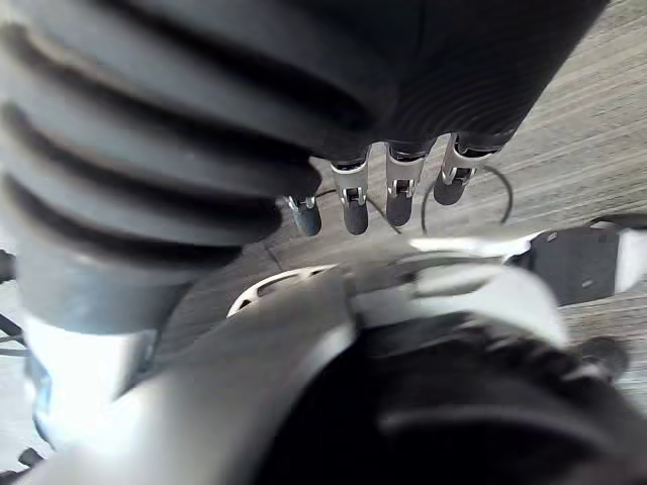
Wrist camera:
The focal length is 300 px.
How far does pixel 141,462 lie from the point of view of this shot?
About 7.0 centimeters.

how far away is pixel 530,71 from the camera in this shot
I'd say 6.7 centimeters.

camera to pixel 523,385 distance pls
Around 8.5 centimeters.

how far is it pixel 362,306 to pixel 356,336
Looks like 1.2 centimeters.

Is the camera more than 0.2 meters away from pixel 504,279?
Nope

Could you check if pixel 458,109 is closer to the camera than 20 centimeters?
Yep

